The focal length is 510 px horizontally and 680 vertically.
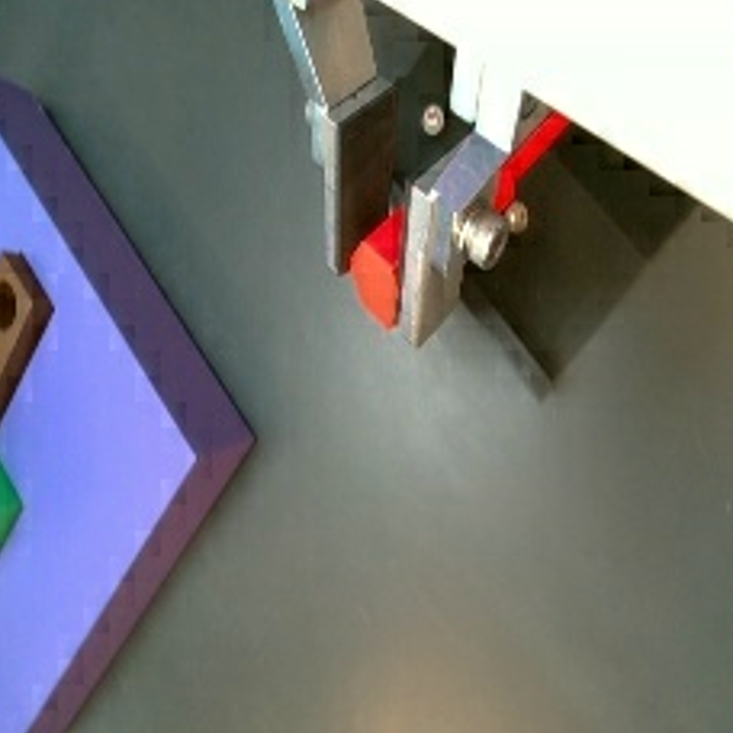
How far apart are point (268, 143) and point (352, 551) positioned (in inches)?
6.56

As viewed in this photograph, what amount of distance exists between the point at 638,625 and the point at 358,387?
0.147 metres

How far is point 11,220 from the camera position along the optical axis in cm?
25.9

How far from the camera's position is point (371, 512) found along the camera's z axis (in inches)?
9.95

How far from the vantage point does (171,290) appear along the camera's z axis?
0.291 m

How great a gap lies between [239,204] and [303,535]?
13.9cm

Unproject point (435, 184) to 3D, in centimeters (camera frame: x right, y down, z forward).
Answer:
(1.6, -3.2, 11.8)

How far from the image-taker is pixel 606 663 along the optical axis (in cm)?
21.8

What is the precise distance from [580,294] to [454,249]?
11.2cm

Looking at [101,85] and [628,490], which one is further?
[101,85]

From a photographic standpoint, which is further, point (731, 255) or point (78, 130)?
point (78, 130)

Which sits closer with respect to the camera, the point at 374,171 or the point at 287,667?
the point at 374,171

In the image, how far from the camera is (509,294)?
0.222m

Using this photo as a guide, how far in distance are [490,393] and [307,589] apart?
12.4 cm

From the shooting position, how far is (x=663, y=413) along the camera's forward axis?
0.209 meters

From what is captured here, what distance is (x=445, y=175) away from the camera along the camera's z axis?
119 millimetres

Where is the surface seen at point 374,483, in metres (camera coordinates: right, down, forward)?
(0.004, 0.044, 0.252)

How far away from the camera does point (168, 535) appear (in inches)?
10.00

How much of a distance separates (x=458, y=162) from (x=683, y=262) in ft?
0.452

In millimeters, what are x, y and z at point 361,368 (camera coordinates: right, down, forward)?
(-2, 1, 253)

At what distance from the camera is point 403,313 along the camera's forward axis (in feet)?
0.460

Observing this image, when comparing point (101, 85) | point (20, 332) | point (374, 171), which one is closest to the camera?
point (374, 171)

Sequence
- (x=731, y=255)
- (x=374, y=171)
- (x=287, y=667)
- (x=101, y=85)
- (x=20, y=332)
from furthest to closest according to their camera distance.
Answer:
(x=101, y=85)
(x=287, y=667)
(x=20, y=332)
(x=731, y=255)
(x=374, y=171)
